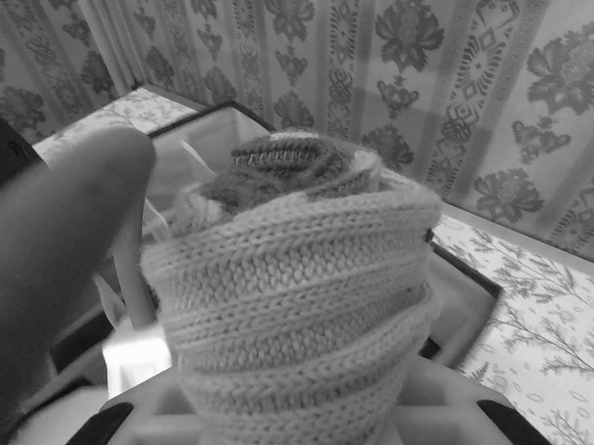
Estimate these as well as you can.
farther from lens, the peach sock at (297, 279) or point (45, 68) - point (45, 68)
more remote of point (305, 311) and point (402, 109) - point (402, 109)
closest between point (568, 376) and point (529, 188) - point (568, 376)
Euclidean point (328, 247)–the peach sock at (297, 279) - 0.6cm
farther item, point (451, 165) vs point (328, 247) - point (451, 165)
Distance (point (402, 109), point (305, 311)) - 39.0cm
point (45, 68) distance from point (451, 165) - 61.2cm
